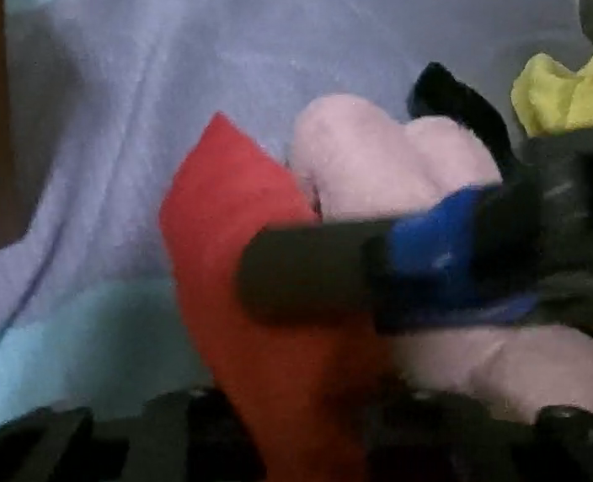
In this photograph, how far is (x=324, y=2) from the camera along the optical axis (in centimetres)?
30.4

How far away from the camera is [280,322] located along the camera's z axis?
0.409ft

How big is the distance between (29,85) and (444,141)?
15.2 centimetres

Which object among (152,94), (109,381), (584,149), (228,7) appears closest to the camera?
(584,149)

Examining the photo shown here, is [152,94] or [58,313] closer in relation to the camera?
[58,313]

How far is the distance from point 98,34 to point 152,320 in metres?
0.132

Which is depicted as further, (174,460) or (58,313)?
(58,313)

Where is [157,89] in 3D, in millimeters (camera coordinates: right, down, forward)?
(-53, -57, 231)

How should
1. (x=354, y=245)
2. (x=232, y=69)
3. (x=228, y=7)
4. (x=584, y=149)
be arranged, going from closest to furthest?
(x=584, y=149)
(x=354, y=245)
(x=232, y=69)
(x=228, y=7)

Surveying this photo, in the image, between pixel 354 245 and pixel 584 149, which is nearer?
pixel 584 149

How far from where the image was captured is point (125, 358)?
0.546 ft

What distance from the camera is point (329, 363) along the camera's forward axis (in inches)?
4.71

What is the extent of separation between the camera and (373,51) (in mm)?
288

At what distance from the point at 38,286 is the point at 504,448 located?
5.44 inches

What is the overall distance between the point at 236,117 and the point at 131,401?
11.9cm

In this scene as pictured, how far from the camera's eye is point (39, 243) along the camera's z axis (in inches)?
7.02

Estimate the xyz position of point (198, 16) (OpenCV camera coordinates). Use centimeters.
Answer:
(-4.5, -10.0, 26.7)

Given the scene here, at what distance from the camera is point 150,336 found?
0.172m

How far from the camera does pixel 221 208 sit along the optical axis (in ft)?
0.485

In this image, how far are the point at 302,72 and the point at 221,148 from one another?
0.114m

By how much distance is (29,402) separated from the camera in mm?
151

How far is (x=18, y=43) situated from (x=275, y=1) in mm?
127

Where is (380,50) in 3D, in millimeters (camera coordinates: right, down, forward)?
(40, -92, 291)
